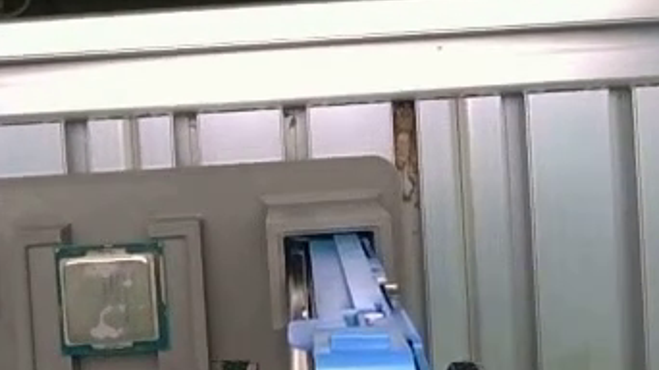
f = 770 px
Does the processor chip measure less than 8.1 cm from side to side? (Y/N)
Y

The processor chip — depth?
about 25.7 cm

